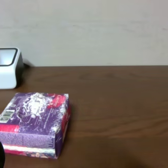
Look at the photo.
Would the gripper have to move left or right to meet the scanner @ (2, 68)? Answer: left
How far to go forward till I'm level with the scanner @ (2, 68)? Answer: 35.9 centimeters
